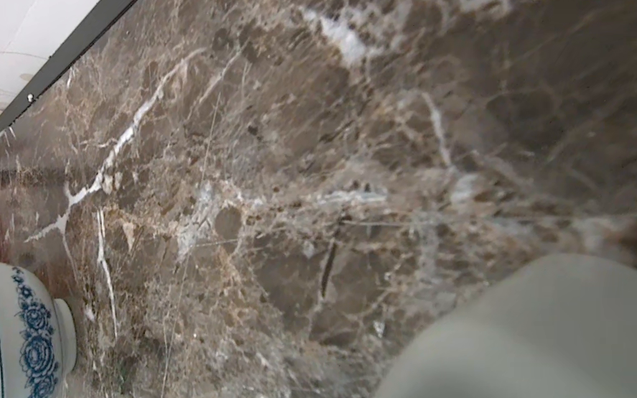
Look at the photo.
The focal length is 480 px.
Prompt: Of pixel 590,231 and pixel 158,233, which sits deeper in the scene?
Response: Pixel 158,233 is the more distant one.

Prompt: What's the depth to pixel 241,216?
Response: That's 7.1 in.

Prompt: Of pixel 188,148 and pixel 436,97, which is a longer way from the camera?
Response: pixel 188,148

